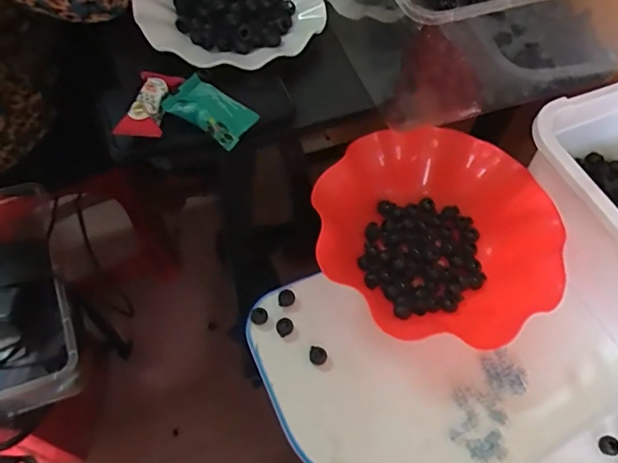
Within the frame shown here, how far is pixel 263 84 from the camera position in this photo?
0.488 meters

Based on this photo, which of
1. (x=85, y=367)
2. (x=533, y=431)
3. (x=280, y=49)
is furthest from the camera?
(x=85, y=367)

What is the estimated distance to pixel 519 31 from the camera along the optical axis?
0.552m

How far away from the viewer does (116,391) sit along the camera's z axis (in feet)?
3.514

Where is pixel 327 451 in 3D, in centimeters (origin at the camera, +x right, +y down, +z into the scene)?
(1.5, 17.9, 41.7)

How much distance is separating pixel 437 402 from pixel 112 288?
795 millimetres

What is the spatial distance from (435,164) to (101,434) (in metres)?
0.865

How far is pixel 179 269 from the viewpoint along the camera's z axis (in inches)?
47.65

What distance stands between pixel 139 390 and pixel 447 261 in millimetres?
812

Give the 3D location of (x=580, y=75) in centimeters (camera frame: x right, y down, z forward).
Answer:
(26.3, -15.0, 49.5)

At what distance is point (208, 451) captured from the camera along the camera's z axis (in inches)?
39.73

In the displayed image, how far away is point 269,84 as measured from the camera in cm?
48.9

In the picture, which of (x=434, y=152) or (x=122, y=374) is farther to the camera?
(x=122, y=374)

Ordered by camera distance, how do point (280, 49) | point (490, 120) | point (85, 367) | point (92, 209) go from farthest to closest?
point (92, 209), point (85, 367), point (490, 120), point (280, 49)

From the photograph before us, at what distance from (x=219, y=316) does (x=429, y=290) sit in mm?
752

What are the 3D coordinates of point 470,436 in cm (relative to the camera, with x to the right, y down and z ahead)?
(13.6, 17.2, 43.2)

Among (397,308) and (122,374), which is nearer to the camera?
(397,308)

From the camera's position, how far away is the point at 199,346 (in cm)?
113.7

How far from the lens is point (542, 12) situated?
20.80 inches

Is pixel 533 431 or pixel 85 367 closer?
pixel 533 431

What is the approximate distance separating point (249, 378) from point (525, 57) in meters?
0.807

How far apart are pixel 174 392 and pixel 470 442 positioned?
0.795 metres

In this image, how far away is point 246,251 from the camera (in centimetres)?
73.6
